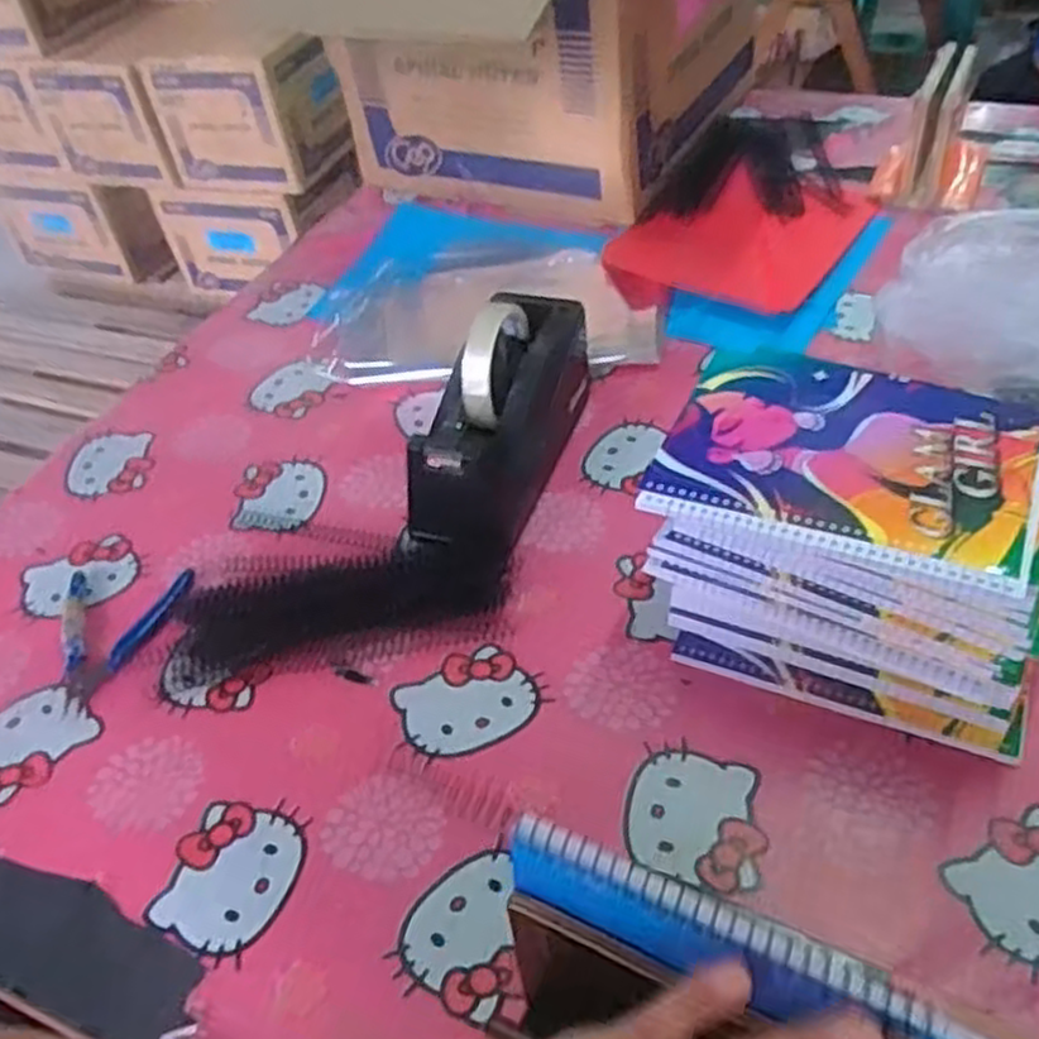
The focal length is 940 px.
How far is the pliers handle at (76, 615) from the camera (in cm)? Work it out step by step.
Edges: (75, 570), (72, 673)
Physical span ≈ 7.0 cm
Span in the image = √((75 - 72)² + (673 - 570)²) = 103 px
Distance from the camera = focal length · physical span / span in the image = 940 · 7.0 / 103 = 63.9 cm
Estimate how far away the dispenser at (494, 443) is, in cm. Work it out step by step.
Edges: (556, 297), (427, 553)
Physical span ≈ 20.6 cm
Span in the image = √((556 - 427)² + (553 - 297)²) = 287 px
Distance from the camera = focal length · physical span / span in the image = 940 · 20.6 / 287 = 67.5 cm
